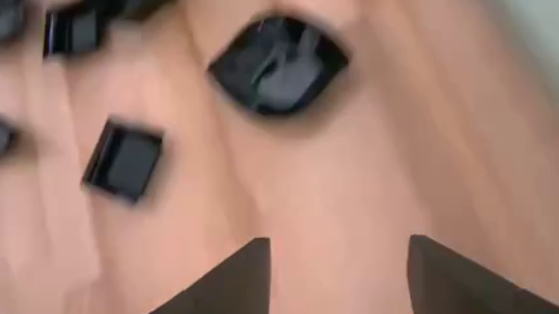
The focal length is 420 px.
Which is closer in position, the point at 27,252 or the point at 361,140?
the point at 361,140

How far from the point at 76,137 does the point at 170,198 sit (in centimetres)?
11.9

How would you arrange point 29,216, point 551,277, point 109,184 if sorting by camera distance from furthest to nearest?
point 29,216 → point 109,184 → point 551,277

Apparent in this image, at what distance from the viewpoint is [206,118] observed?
0.346 meters

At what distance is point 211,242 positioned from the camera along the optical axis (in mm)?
313

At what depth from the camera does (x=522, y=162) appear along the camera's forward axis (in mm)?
256

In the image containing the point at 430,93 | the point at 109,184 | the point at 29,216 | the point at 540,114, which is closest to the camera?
the point at 540,114

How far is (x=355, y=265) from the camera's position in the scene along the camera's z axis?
0.894 ft

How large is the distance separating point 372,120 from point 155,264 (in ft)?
0.639

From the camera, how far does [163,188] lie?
13.38 inches

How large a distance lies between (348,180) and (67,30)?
309 mm

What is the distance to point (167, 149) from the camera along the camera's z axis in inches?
13.76

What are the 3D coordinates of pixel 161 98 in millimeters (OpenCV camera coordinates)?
(-100, -49, 367)

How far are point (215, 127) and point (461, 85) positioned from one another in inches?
7.29

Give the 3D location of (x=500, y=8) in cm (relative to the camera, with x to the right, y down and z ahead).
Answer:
(15.4, -10.3, 29.0)

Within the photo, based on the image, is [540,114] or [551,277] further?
[540,114]

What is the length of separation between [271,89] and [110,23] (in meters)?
0.199

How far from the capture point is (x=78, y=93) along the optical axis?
40.2 centimetres

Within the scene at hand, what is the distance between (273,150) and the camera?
0.317 m

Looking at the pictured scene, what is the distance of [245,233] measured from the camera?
1.003 feet

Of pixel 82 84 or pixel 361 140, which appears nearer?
pixel 361 140

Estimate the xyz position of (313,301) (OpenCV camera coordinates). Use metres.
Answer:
(0.023, 0.097, 0.275)

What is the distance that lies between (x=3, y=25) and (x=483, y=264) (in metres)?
0.481
